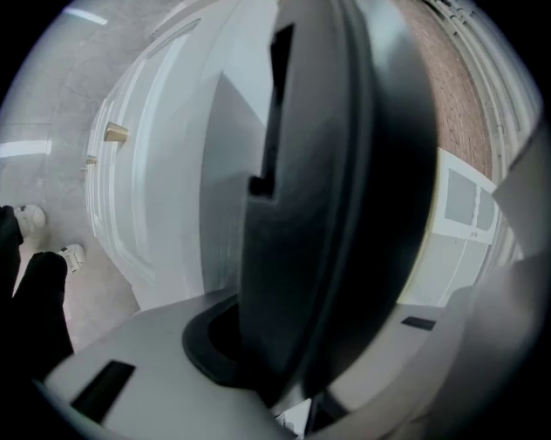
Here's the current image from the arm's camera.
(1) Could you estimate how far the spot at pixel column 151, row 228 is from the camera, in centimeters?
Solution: 7.4 centimeters
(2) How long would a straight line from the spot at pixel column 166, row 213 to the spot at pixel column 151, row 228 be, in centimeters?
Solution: 1.8 centimeters
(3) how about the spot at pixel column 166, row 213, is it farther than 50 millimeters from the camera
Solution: Yes
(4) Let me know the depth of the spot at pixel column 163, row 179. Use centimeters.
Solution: 7.2 centimeters
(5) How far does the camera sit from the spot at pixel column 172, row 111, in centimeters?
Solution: 6.4 centimeters
